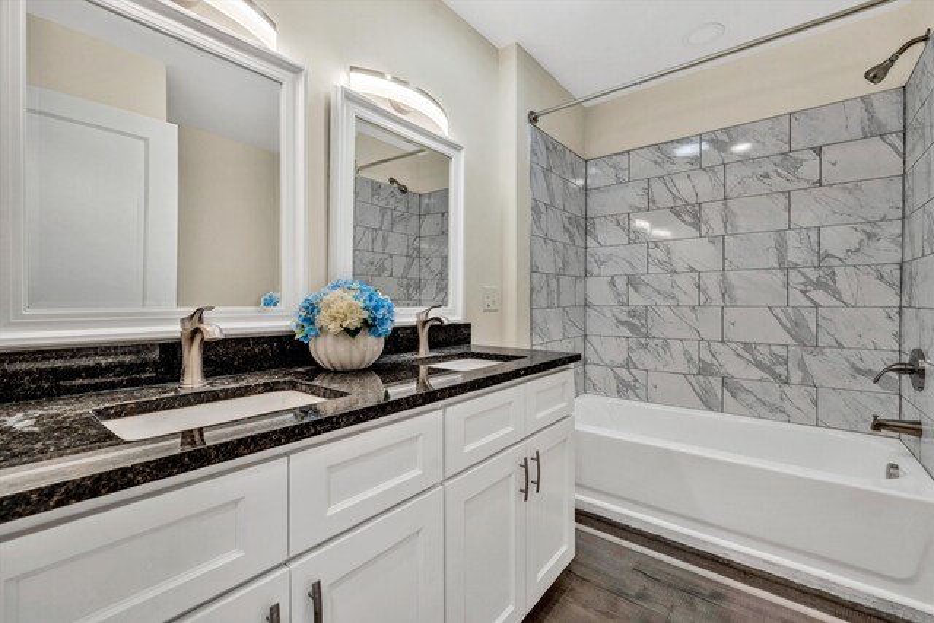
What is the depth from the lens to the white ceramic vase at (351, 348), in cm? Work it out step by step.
Edges: (308, 349), (384, 346)
True span parallel to the image plane ≈ 22.9 cm
Apparent span = √((384 − 308)² + (349 − 346)²) = 76 px
Focal length ≈ 430 px
Depth = focal length × true span / apparent span = 430 × 22.9 / 76 = 129.6 cm
